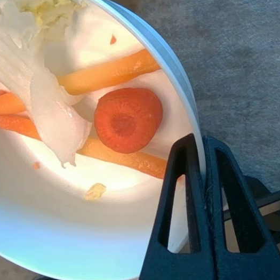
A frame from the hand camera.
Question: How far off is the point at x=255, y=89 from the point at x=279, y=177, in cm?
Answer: 21.6 centimeters

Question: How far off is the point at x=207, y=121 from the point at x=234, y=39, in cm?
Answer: 18.7 centimeters

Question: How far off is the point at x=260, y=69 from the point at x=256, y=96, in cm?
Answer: 5.9 centimeters

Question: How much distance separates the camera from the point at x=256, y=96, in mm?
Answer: 750 millimeters

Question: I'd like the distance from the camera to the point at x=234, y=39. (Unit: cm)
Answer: 73.0 centimeters

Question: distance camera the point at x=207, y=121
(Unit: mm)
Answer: 782 millimeters

